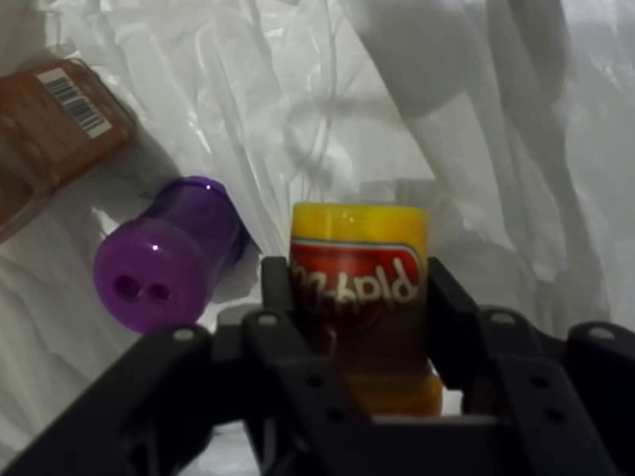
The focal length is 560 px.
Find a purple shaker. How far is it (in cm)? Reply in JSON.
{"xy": [164, 257], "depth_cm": 19.3}
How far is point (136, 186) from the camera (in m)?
0.25
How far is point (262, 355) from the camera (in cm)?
10.9
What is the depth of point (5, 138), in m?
0.17
